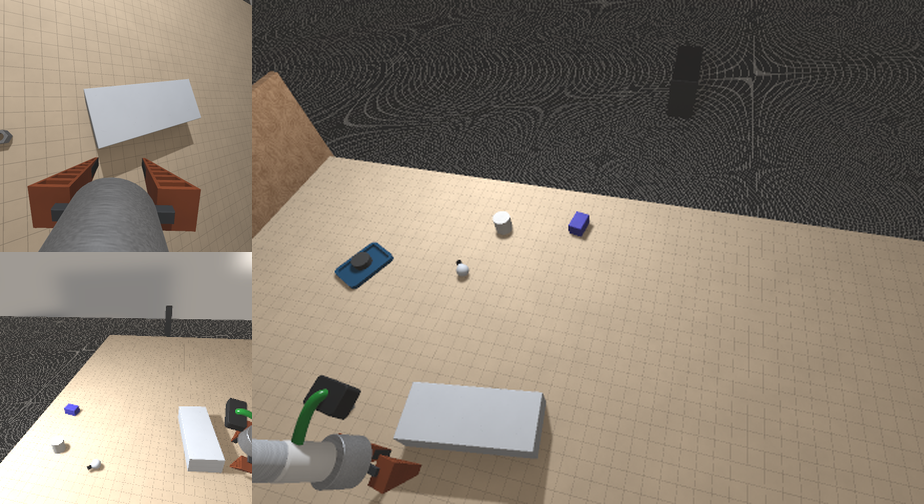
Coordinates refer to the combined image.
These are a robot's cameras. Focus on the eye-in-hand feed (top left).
| nearest pick (pixel column 115, row 43, the nut near column 6, row 136) | The nut near column 6, row 136 |
| the box near column 138, row 109 z-depth | 7.0 inches |
| spatial distance the nut near column 6, row 136 to the box near column 138, row 109 | 8.1 inches |
| straight-line distance pixel column 110, row 21 to pixel column 153, row 2 | 7.3 inches |
| distance from camera to pixel column 201, row 224 | 9.8 inches |
